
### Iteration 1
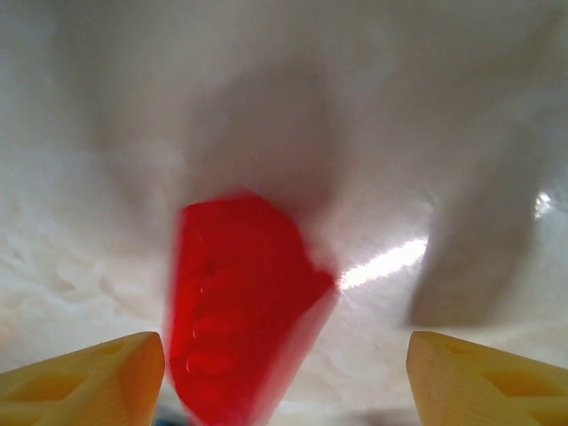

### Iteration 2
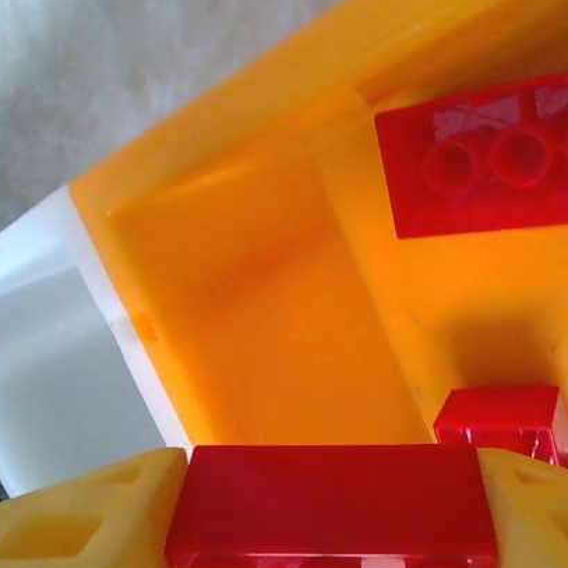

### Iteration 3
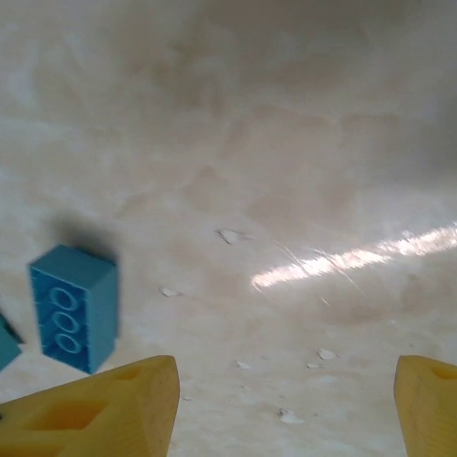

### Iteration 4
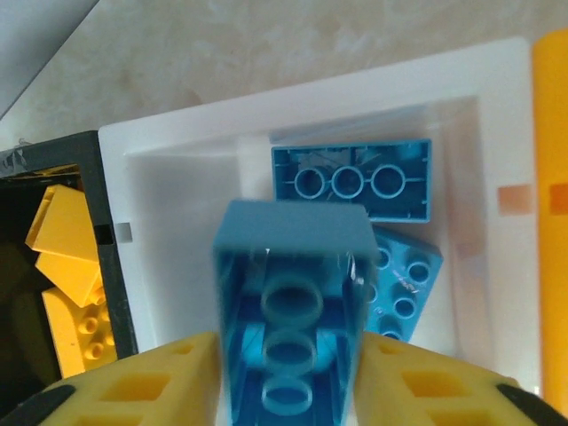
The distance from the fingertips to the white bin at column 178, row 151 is 2.6 inches.
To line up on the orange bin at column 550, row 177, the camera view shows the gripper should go up.
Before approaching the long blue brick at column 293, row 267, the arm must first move 0.0 inches right and 1.2 inches up.
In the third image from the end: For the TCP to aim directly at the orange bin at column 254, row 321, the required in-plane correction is 0.7 inches left and 0.2 inches up.
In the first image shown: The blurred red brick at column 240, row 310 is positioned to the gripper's left.
